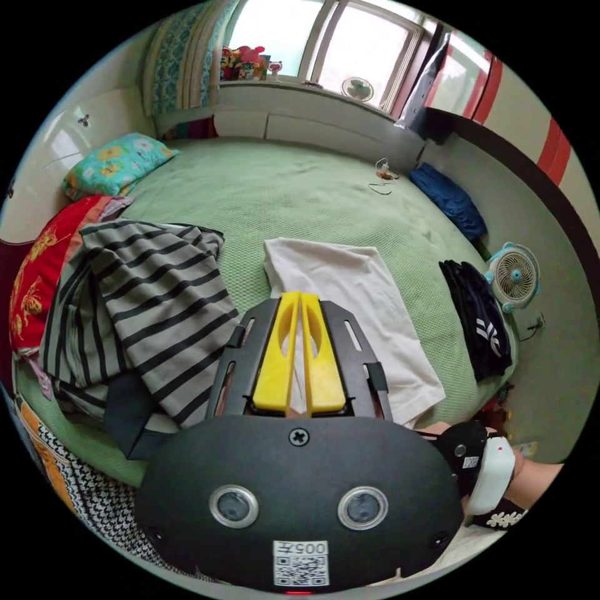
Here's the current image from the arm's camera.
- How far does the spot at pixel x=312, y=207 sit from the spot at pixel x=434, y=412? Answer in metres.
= 0.569
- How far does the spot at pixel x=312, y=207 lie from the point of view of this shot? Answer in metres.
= 0.449
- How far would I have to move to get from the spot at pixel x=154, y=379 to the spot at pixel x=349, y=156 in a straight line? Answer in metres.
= 1.460
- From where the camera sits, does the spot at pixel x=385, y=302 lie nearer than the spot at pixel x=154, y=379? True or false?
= false
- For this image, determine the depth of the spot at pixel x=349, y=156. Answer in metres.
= 0.945
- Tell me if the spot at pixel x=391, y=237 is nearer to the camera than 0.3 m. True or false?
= false
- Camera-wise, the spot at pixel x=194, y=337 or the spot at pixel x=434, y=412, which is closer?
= spot at pixel x=194, y=337
